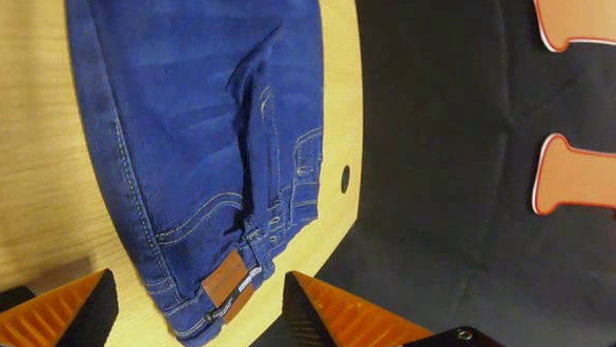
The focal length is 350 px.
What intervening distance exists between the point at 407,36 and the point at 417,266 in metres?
0.551

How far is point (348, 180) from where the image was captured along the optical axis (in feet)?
2.130

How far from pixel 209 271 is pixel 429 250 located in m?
0.607

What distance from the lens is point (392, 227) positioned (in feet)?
2.450

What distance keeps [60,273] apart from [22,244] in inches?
1.20

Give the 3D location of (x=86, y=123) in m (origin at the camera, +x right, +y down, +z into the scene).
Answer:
(-0.107, -0.026, 0.138)

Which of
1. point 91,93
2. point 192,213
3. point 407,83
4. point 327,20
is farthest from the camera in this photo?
point 407,83

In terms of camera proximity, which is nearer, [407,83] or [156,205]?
[156,205]

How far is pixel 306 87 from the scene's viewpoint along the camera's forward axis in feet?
1.202

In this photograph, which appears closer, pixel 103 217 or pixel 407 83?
pixel 103 217

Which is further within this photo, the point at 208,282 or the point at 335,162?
the point at 335,162

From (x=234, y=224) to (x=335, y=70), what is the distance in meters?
0.346

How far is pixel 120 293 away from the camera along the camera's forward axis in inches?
6.90

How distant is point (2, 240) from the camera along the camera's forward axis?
10.4cm

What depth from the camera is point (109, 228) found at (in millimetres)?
163

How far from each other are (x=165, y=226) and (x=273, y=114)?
0.496 feet

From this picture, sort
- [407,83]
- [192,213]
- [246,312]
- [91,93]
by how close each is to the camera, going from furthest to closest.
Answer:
[407,83] → [246,312] → [192,213] → [91,93]

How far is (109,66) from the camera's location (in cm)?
13.7

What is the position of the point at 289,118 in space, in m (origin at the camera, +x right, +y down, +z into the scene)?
(-0.017, -0.061, 0.329)

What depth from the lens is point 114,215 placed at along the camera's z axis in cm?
16.3

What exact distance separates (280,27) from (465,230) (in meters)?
0.615

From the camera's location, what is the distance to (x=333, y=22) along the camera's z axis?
49.0 cm

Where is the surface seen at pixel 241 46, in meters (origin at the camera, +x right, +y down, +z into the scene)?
(-0.047, -0.109, 0.238)
